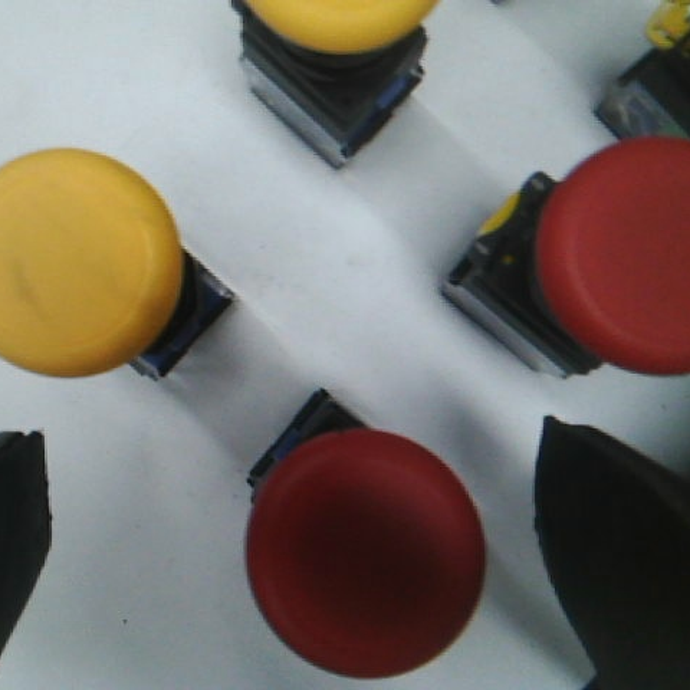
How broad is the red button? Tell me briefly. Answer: Probably around 1.6 inches.
